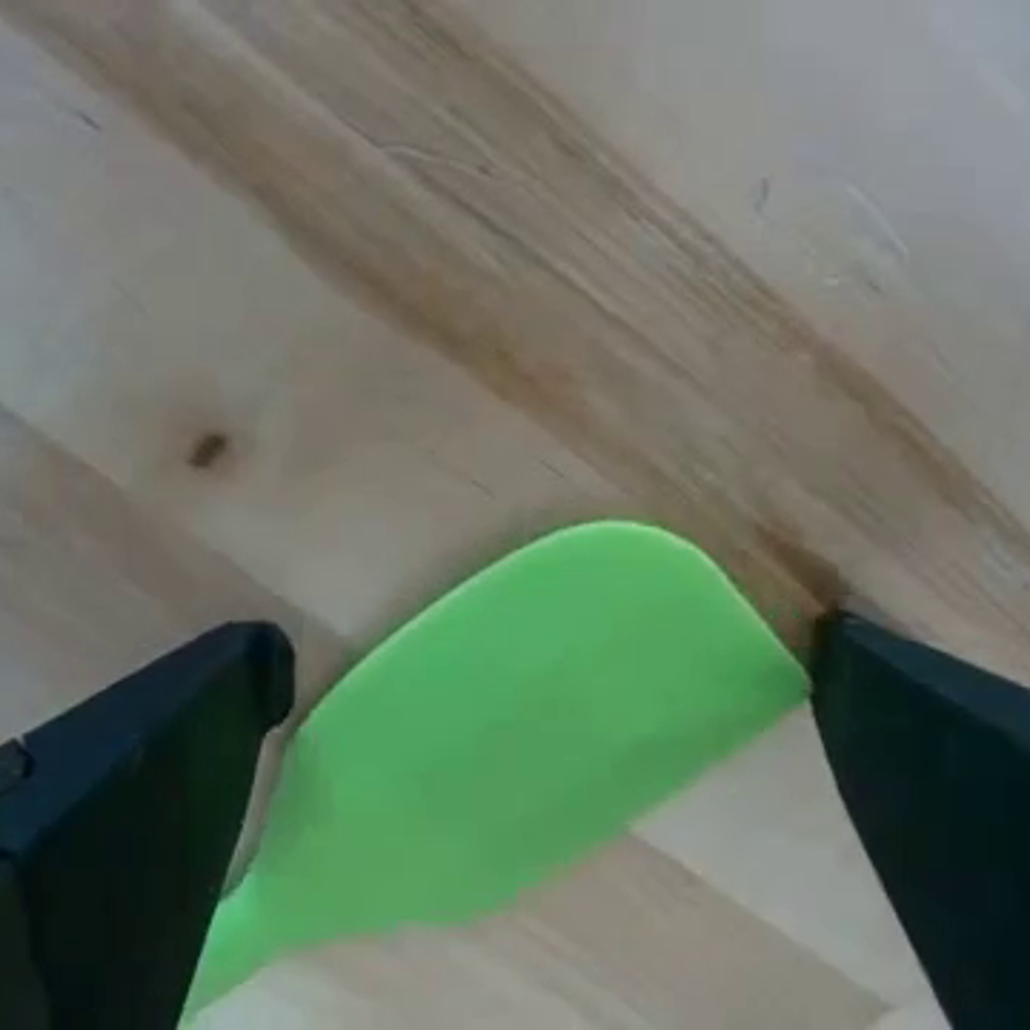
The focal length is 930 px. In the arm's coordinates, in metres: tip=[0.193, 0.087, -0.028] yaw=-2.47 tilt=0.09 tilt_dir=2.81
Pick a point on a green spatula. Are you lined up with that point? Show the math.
Green spatula: pixel (576, 682)
Where the gripper would land: (560, 666)
Error right in the image ≈ 0.000 m
Error up in the image ≈ 0.009 m
Image right, in the arm's axes = (cos(yaw), sin(yaw)) = (cos(-2.47), sin(-2.47)) = (-0.783, -0.622)
Image up, in the arm's axes = (-sin(yaw), cos(yaw)) = (0.622, -0.783)
Move = error right × image right + error up × image up = 0.000 × (-0.783, -0.622) + 0.009 × (0.622, -0.783) = (0.006, -0.007) m
Target = tip + move = (0.193, 0.087) + (0.006, -0.007) = (0.199, 0.080) m
Length of the move = √(0.006² + (-0.007)²) = 0.009 m
Lined up (within 0.02 m)? 0.009 < 0.02, so yes
